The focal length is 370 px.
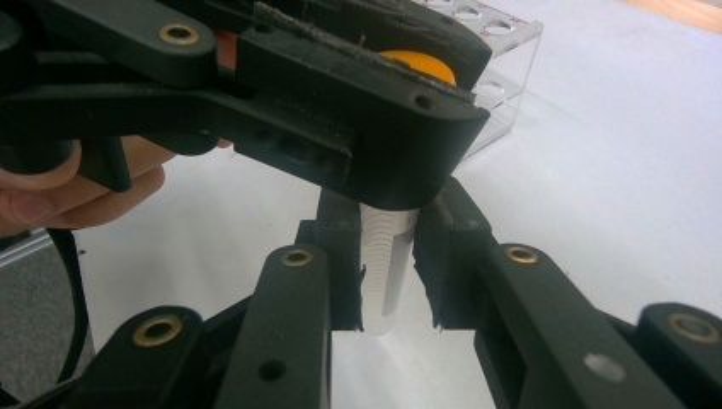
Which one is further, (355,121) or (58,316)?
(58,316)

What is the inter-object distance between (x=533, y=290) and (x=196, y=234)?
0.645ft

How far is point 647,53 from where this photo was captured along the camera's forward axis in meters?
0.299

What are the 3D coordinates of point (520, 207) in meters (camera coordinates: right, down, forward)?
(0.091, 0.002, 0.212)

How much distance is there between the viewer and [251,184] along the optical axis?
236mm

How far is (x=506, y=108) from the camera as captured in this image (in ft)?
0.867

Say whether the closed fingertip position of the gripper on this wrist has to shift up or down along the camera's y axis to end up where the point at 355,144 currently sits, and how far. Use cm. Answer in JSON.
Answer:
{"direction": "up", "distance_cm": 1.8}

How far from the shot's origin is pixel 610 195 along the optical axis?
8.40 inches

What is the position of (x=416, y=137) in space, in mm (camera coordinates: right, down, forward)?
(10, -12, 68)

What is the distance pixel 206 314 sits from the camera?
18.3 centimetres

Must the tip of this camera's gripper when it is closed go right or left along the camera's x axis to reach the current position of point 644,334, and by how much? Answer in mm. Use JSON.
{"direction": "right", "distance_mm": 36}

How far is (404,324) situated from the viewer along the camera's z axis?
0.572 feet

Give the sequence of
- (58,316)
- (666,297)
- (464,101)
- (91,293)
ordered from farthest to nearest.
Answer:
(58,316), (91,293), (666,297), (464,101)

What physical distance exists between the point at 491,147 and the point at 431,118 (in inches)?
7.66

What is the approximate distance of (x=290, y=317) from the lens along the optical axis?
57 mm

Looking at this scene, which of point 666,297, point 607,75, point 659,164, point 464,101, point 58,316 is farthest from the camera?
point 58,316

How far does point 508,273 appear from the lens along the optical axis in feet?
0.221

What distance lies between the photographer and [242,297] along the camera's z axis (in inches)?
7.42

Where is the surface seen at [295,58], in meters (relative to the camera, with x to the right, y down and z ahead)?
(-0.012, -0.027, 0.068)

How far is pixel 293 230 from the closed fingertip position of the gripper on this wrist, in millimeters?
111

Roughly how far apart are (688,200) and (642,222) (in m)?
0.035

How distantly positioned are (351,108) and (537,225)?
0.170m

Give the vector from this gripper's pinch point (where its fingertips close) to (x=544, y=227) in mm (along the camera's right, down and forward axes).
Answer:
(92, 6, 90)

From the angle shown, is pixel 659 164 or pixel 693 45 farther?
pixel 693 45

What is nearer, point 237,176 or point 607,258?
point 607,258

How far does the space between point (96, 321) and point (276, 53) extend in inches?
7.35

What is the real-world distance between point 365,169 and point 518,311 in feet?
0.127
